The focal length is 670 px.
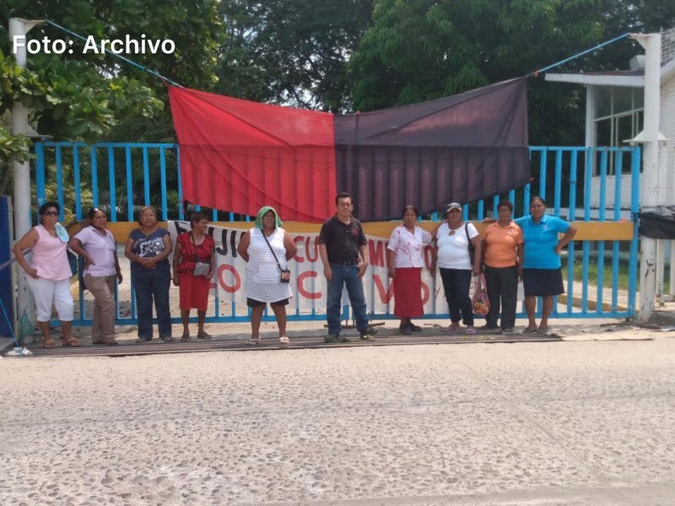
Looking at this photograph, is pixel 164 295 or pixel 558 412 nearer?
pixel 558 412

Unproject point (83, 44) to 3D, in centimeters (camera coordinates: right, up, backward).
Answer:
(-298, 244, -785)

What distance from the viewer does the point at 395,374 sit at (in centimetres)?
550

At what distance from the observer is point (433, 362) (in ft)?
19.6

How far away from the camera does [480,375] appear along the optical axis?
548 centimetres

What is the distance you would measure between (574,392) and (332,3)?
913 inches

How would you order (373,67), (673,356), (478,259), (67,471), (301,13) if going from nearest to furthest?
(67,471) < (673,356) < (478,259) < (373,67) < (301,13)

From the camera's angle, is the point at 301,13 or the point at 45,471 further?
the point at 301,13

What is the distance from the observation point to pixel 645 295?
8.02 m

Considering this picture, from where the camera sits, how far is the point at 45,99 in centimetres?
670

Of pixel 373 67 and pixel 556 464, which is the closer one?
pixel 556 464

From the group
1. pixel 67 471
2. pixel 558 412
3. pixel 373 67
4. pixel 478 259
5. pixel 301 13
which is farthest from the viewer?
pixel 301 13

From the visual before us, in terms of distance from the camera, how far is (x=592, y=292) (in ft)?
36.2

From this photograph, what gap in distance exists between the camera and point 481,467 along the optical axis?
11.9 feet

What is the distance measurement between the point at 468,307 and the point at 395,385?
2.51 m

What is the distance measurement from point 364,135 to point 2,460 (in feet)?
16.5

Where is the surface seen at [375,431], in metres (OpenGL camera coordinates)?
(0.24, -1.10, -4.15)

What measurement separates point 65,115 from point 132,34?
2.21 meters

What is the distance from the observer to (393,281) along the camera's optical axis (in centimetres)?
745

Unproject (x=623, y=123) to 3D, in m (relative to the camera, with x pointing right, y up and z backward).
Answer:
(7.47, 3.38, -17.48)

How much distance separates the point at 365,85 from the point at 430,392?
55.7ft

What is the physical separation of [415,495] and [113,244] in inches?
192

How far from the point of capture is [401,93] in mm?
19453
